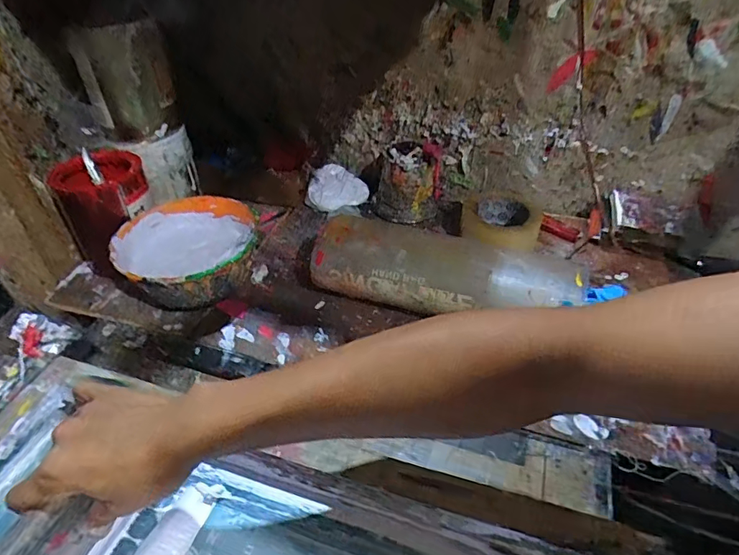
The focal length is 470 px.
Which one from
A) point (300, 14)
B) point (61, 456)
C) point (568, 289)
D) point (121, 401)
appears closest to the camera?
point (61, 456)

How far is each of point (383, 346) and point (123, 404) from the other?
18.6cm

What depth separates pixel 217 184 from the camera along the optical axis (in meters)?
0.738

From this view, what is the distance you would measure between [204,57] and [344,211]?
315 millimetres

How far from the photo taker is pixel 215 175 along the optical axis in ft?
2.393

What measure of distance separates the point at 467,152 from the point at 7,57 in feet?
1.960

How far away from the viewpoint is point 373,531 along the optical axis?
39.8 centimetres

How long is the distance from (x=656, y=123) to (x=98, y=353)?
0.774 meters

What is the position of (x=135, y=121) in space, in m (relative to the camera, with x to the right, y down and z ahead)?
(-0.306, -0.204, 0.613)

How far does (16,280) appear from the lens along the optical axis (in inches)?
26.80

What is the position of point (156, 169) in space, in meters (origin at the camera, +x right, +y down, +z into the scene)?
(-0.291, -0.148, 0.643)

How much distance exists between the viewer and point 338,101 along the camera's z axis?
71.5 cm

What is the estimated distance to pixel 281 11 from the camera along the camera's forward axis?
642 mm

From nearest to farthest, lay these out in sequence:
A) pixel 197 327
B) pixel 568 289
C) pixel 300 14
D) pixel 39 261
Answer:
pixel 568 289, pixel 197 327, pixel 300 14, pixel 39 261

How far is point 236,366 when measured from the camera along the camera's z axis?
535 mm

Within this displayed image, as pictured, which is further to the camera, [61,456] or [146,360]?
[146,360]

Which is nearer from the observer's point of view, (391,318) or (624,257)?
(391,318)

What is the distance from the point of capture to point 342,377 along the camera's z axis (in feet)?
0.993

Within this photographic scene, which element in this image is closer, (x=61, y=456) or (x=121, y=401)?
(x=61, y=456)

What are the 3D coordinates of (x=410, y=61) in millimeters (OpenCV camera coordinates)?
(56, -294, 638)

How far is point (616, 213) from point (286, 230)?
48.0 centimetres

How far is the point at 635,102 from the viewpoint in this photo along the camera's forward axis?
2.061 feet

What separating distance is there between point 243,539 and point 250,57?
2.096 feet
